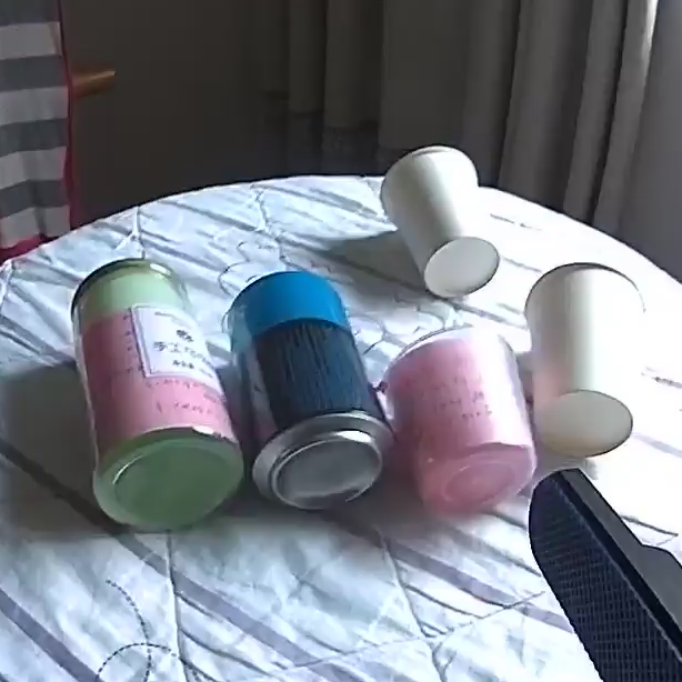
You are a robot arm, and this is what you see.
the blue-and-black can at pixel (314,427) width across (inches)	2.3
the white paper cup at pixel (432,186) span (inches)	4.1
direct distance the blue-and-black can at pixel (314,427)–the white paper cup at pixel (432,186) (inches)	8.8
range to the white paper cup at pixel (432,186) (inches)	17.3
